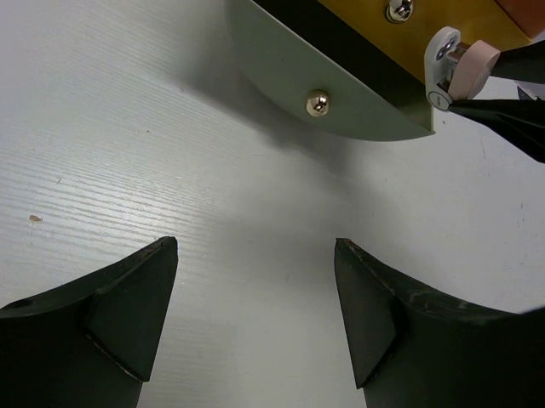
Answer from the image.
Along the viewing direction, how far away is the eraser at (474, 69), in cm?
About 22.0 centimetres from the camera.
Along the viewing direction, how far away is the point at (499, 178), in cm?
About 55.9 centimetres from the camera.
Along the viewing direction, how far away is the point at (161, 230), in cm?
About 25.4 centimetres from the camera.
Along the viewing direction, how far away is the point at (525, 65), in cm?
About 21.6 centimetres from the camera.
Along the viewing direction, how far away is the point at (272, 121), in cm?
About 33.3 centimetres from the camera.
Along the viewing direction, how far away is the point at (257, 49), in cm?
About 25.6 centimetres from the camera.
